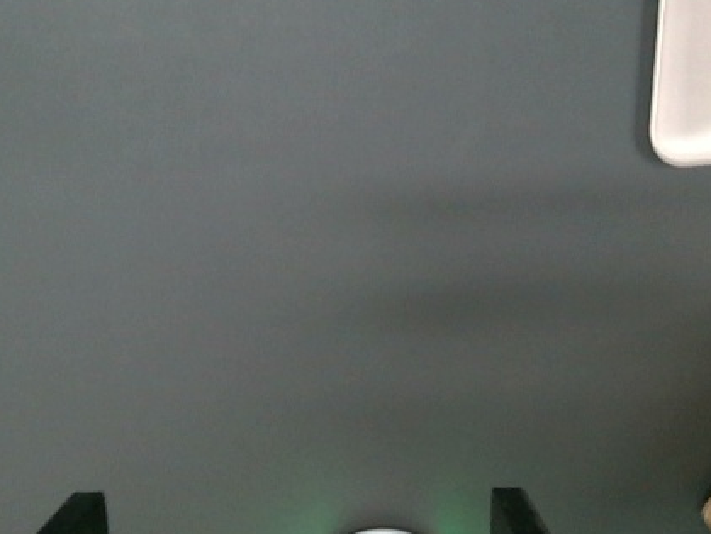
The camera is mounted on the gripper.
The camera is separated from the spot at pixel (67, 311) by 0.66 meters.
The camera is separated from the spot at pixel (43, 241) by 0.64 meters.
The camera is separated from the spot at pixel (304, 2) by 0.56 meters.
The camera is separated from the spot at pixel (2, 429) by 0.72 meters.
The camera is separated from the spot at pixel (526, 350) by 0.68 meters.
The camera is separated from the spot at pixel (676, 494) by 0.74 meters.
